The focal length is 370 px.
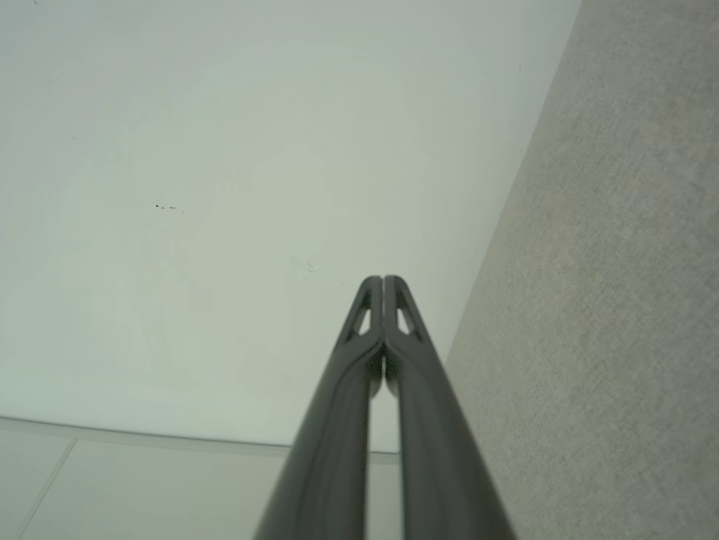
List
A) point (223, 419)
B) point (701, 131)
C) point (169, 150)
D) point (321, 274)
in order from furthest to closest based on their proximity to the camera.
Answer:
point (223, 419), point (321, 274), point (169, 150), point (701, 131)

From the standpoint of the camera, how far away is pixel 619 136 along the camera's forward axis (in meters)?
0.207

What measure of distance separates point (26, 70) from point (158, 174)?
0.231m

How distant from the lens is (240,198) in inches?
24.82

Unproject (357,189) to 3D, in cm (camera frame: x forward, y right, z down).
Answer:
(60.1, -0.3, -13.4)

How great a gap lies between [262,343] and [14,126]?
1.891ft

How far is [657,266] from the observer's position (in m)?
0.167

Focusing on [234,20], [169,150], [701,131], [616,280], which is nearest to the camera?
[701,131]

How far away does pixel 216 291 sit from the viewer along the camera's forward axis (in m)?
0.751

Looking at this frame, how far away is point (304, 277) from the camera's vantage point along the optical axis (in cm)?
71.5

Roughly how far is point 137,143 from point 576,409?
2.235ft

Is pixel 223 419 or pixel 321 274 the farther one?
pixel 223 419

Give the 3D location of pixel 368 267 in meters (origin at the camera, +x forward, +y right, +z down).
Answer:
(0.683, 0.016, -0.006)

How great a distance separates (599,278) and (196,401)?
990mm

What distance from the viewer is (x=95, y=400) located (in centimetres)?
92.4

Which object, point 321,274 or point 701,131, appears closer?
point 701,131

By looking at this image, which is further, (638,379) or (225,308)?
(225,308)

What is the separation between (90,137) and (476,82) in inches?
23.84

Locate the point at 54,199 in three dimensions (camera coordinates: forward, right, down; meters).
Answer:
(0.662, -0.546, -0.127)

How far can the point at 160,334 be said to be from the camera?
2.716ft

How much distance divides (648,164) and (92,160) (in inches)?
29.56

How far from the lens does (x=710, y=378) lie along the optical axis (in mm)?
136

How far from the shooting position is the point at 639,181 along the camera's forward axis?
0.185 metres
